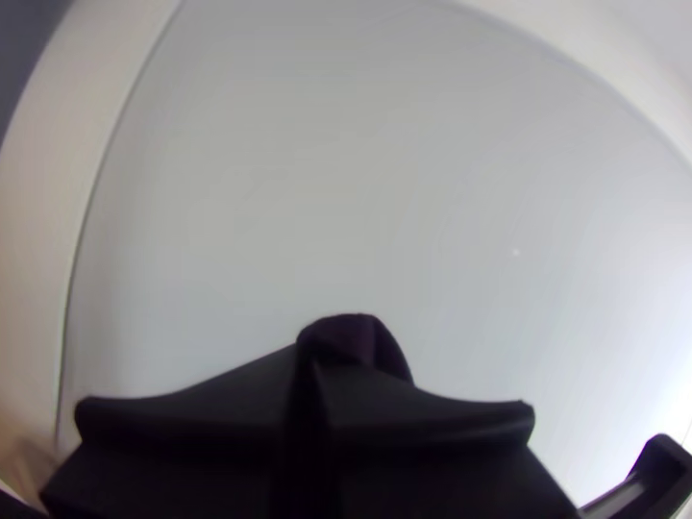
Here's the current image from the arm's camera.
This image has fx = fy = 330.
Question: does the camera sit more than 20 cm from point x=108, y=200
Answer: Yes.

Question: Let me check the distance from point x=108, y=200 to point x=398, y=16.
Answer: Approximately 66 cm.

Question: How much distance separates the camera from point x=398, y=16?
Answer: Approximately 51 cm.

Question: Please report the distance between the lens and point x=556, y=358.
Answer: Approximately 51 cm.

